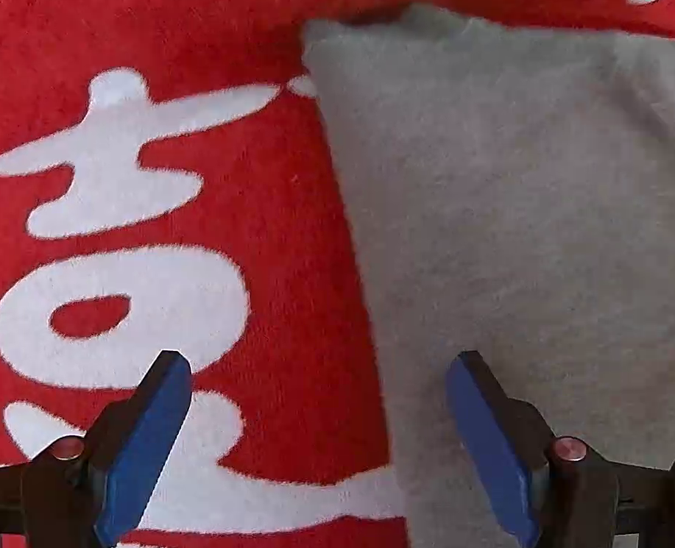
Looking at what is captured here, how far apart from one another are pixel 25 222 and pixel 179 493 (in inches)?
6.09

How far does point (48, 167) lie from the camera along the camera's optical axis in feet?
0.67

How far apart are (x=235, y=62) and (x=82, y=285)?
136mm

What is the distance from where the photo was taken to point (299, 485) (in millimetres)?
164

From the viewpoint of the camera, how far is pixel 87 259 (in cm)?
19.0

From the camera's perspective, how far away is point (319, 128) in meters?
0.20

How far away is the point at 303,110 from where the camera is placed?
20.7 centimetres

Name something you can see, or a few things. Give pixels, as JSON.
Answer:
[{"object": "grey sweater", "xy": [595, 252]}]

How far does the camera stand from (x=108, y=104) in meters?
0.21

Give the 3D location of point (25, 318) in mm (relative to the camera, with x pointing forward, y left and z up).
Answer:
(184, 150, -24)

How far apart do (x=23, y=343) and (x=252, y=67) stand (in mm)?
181

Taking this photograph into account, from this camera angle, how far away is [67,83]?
0.21 meters

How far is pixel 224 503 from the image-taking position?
0.535 ft

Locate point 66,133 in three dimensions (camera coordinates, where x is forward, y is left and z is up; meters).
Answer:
(0.209, 0.147, 0.074)

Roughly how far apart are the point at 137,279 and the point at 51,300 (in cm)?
4.8
